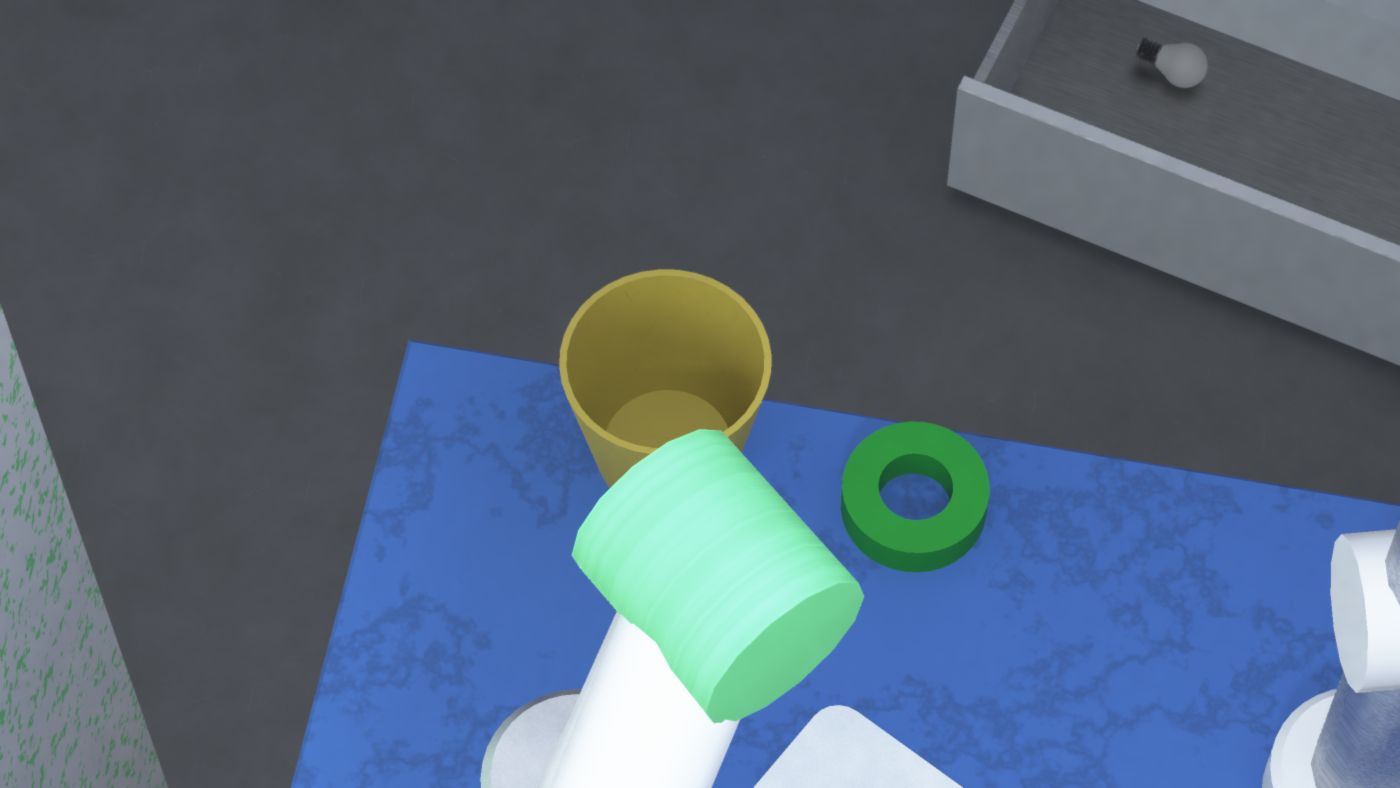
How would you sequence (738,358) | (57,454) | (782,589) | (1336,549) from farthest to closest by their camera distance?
(57,454) → (738,358) → (1336,549) → (782,589)

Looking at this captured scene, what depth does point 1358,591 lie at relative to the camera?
131.1cm

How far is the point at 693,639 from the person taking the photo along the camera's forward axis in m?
1.08

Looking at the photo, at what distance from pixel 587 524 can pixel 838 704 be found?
438 mm

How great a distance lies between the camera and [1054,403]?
256.1 cm

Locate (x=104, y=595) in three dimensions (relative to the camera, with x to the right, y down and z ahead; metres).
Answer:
(-0.411, 0.139, 2.492)

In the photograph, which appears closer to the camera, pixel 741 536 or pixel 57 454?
pixel 741 536

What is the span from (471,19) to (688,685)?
1.68m

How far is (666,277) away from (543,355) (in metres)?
1.06

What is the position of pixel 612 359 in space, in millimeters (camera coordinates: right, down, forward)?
(-38, -15, 1557)

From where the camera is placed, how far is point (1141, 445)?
2545 mm

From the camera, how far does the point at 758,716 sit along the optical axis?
1.52 metres

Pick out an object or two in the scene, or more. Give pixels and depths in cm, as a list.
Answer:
- cup [662, 365]: 157.5 cm

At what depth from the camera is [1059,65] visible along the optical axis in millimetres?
2685

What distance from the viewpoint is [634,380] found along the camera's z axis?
157.7 centimetres

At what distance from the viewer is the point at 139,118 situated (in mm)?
2678

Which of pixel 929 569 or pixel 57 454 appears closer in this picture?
pixel 929 569

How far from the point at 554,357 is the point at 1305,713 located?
1166 mm
